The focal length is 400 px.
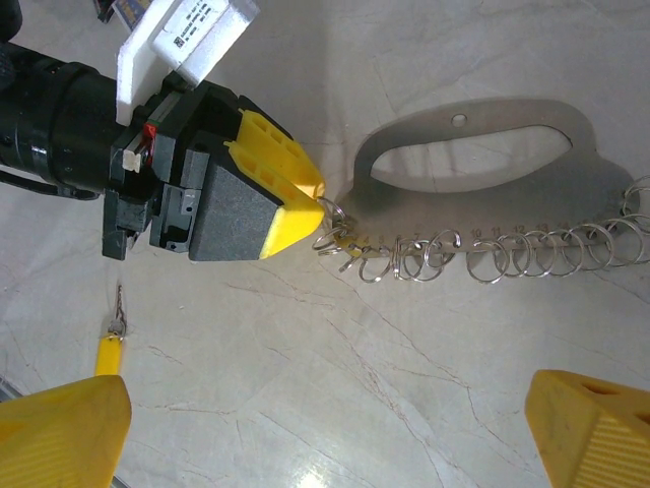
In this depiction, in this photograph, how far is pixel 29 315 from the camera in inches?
13.44

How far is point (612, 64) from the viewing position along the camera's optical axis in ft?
0.65

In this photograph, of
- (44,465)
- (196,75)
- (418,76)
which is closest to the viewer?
(44,465)

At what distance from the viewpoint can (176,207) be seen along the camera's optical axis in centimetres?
18.1

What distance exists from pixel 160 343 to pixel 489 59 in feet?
0.91

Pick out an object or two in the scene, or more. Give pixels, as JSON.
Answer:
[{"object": "keyring", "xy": [508, 208]}]

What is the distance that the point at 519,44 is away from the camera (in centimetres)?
21.7

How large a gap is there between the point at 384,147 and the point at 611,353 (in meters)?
0.15

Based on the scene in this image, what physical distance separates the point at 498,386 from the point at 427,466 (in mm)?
54

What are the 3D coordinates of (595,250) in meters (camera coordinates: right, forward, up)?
(0.131, 0.188, -0.002)

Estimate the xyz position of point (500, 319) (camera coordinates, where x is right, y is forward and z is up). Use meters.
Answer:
(0.090, 0.199, -0.037)

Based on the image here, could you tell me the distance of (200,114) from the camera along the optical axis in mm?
194

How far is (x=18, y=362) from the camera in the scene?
13.28 inches

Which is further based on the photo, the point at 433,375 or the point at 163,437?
the point at 163,437

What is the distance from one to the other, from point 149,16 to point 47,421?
139 millimetres

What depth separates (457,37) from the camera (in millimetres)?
232

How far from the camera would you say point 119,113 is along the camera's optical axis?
172 mm

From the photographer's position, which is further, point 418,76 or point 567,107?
point 418,76
